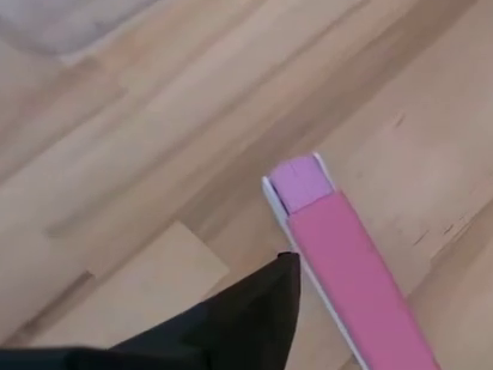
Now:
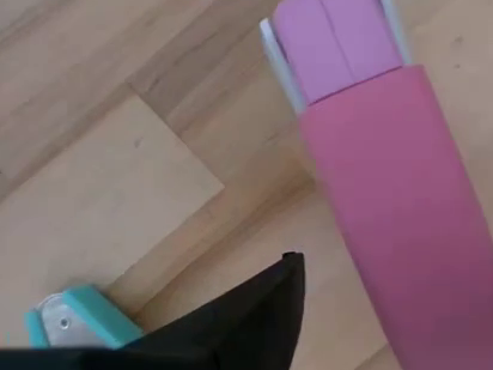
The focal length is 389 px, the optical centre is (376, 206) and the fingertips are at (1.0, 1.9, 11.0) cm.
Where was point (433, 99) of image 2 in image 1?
[346, 207]
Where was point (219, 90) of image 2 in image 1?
[227, 213]
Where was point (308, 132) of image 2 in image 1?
[288, 229]
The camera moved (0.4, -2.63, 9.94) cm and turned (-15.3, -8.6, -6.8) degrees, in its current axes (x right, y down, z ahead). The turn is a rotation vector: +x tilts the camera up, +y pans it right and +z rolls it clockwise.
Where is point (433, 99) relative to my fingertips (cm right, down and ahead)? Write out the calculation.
In image 1: (346, 207)
Lens distortion: small
Corrected for the turn = (346, 207) rotated by (15.3, 8.6, 6.8) degrees = (411, 101)
Parallax in x = 411 − 433 = -22 px
Pixels from centre = 411 − 376 = 35 px
Depth = (focal length × move right − pixels from centre × move ahead) / parallax = (389 × 0.4 − 35 × 9.94) / (-22) = (155.6 − 347.9) / (-22) = -192.3 / (-22) = 8.7 cm
Right of the camera = (x − centre x) × depth / focal length = (433 − 376) × 8.7 / 389 = 1.3 cm
Down from the camera = (y − centre y) × depth / focal length = (99 − 206) × 8.7 / 389 = -2.4 cm
From the fingertips = (right, down, depth) − fingertips = (1.3, -2.4, 8.7) − (1.0, 1.9, 11.0) = (0.3, -4.3, -2.3) cm
Between the fingers? no
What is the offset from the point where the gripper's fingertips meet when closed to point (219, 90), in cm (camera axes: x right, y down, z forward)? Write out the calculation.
In image 1: (227, 213)
Lens distortion: small
Corrected for the turn = (227, 213) rotated by (15.3, 8.6, 6.8) degrees = (293, 95)
Parallax in x = 293 − 219 = 74 px
Pixels from centre = 293 − 376 = -83 px
Depth = (focal length × move right − pixels from centre × move ahead) / parallax = (389 × 0.4 − (-83) × 9.94) / 74 = (155.6 − (-825.02)) / 74 = 980.62 / 74 = 13.3 cm
Right of the camera = (x − centre x) × depth / focal length = (219 − 376) × 13.3 / 389 = -5.4 cm
Down from the camera = (y − centre y) × depth / focal length = (90 − 206) × 13.3 / 389 = -4.0 cm
From the fingertips = (right, down, depth) − fingertips = (-5.4, -4.0, 13.3) − (1.0, 1.9, 11.0) = (-6.4, -5.9, 2.3) cm
Between the fingers? no
